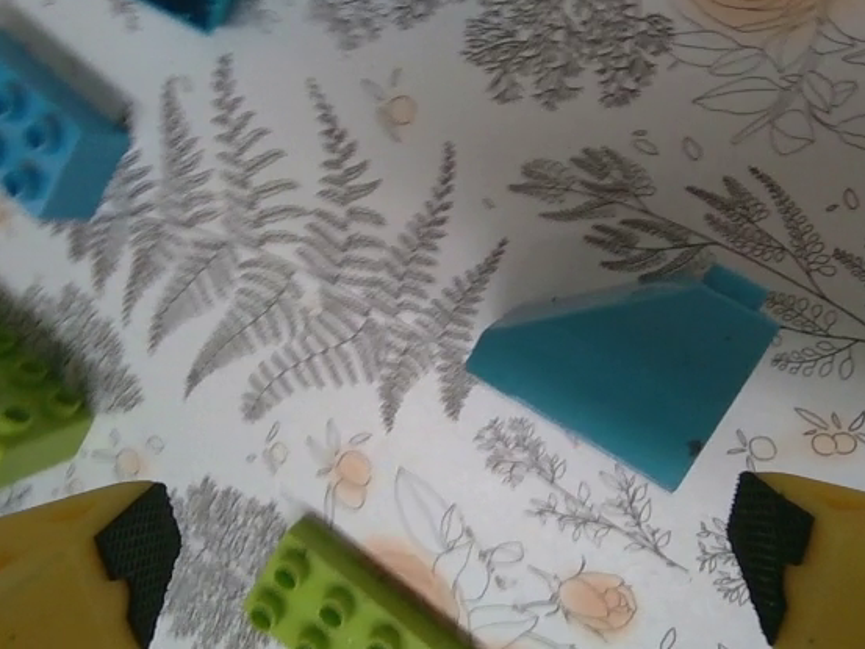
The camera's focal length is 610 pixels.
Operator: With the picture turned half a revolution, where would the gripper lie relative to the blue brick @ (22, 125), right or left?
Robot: left
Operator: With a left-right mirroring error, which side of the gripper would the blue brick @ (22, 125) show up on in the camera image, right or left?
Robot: right
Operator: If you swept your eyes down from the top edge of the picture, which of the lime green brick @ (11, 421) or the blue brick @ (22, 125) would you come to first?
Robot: the blue brick
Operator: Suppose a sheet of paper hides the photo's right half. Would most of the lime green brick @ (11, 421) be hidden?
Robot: no
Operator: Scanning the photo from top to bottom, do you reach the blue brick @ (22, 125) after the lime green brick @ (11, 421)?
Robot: no
